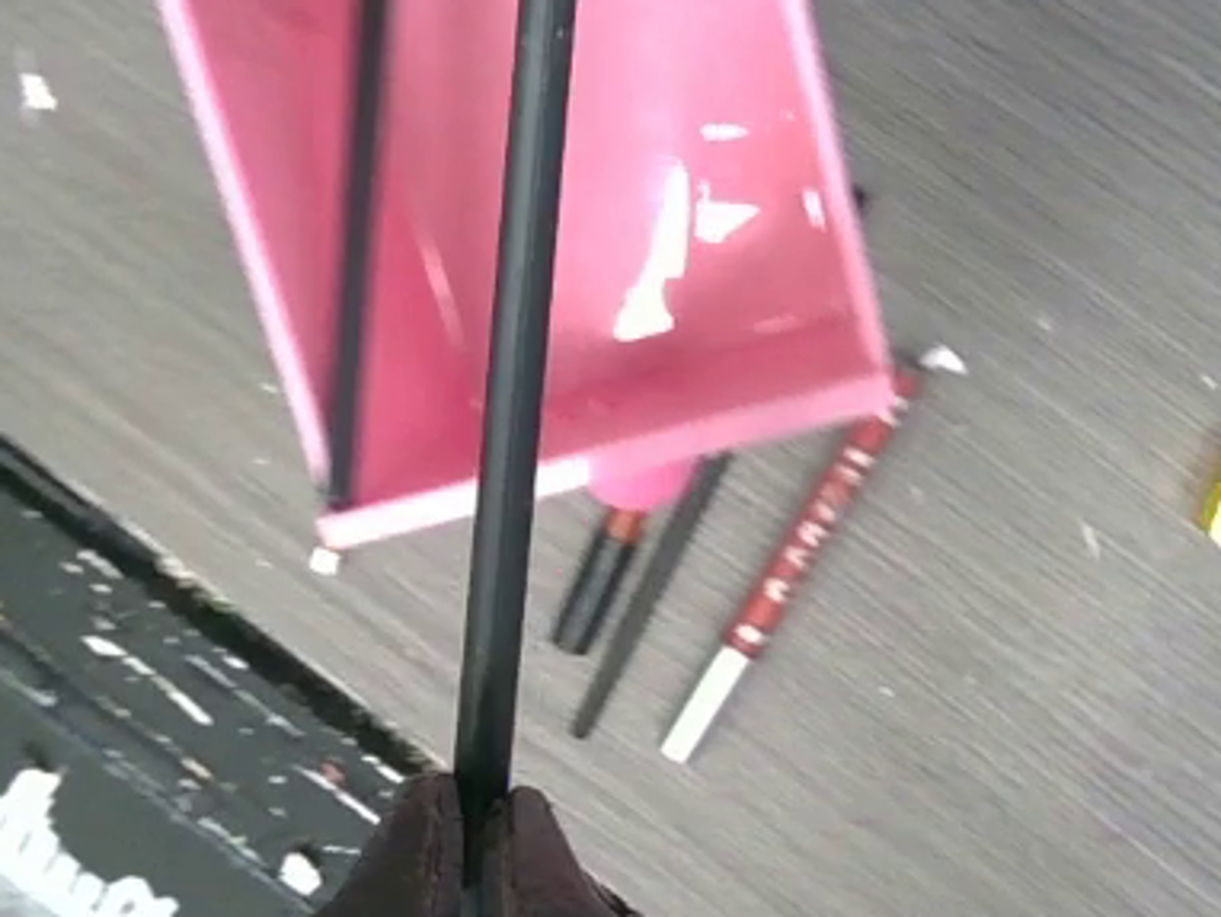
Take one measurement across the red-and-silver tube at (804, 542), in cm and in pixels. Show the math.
Real size ≈ 14.1 cm
Endpoints: (661, 749), (939, 350)
Apparent size = √((939 − 661)² + (749 − 350)²) = 486 px
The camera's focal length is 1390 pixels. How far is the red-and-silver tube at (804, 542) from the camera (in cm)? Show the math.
Distance = focal length × real size / apparent size = 1390 × 14.1 / 486 = 40.3 cm
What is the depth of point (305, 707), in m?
0.457
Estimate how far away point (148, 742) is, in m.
0.475
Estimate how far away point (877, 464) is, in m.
0.391
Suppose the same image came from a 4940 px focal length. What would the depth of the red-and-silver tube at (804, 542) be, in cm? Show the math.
Distance = focal length × real size / apparent size = 4940 × 14.1 / 486 = 143.3 cm
